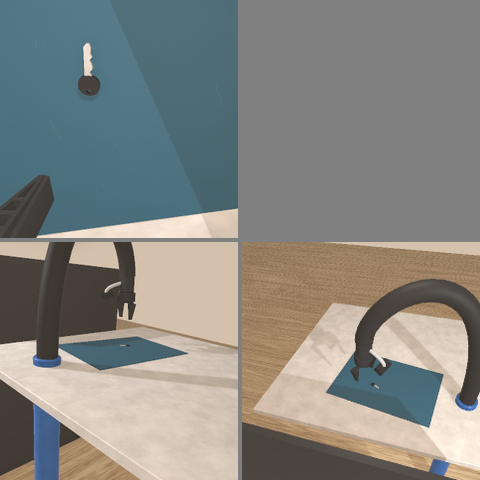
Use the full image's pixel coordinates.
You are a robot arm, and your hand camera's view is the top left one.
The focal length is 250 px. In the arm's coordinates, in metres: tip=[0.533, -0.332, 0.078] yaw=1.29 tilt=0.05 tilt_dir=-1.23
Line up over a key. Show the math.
Key: at (88, 77)
Spot straight below the gripper: (158, 92)
Gap right in the image ≈ -0.059 m
Gap up in the image ≈ 0.012 m
Image right, in the arm's axes = (cos(yaw), sin(yaw)) = (cos(1.29), sin(1.29)) = (0.277, 0.961)
Image up, in the arm's axes = (-sin(yaw), cos(yaw)) = (-0.961, 0.277)
Move = gap right * image right + gap up * image up = -0.059 * (0.277, 0.961) + 0.012 * (-0.961, 0.277) = (-0.028, -0.053) m
New position = tip + move = (0.533, -0.332) + (-0.028, -0.053) = (0.505, -0.385) m
Distance to move = sqrt((-0.028)^2 + (-0.053)^2) = 0.060 m
Lined up before the move (within 0.02 m)? 0.060 >= 0.02, so no
